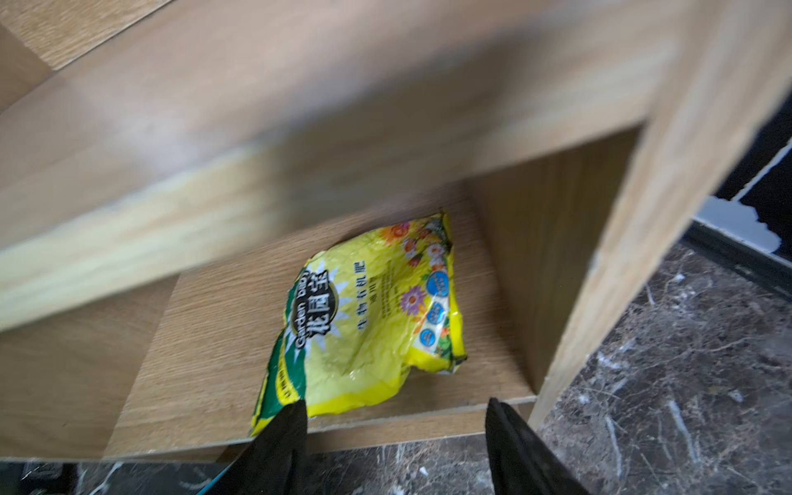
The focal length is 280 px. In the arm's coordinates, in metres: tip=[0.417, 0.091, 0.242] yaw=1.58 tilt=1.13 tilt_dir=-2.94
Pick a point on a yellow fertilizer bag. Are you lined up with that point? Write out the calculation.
Yellow fertilizer bag: pixel (372, 318)
Where the gripper would land, going straight down: (479, 452)
Error right in the image ≈ -0.024 m
Error up in the image ≈ 0.048 m
Image right, in the arm's axes = (cos(yaw), sin(yaw)) = (cos(1.58), sin(1.58)) = (-0.009, 1.000)
Image up, in the arm's axes = (-sin(yaw), cos(yaw)) = (-1.000, -0.009)
Move = error right × image right + error up × image up = -0.024 × (-0.009, 1.000) + 0.048 × (-1.000, -0.009) = (-0.048, -0.024) m
New position = tip + move = (0.417, 0.091) + (-0.048, -0.024) = (0.369, 0.067) m
Distance to move = √((-0.048)² + (-0.024)²) = 0.054 m
Lined up (within 0.02 m)? 0.054 ≥ 0.02, so no
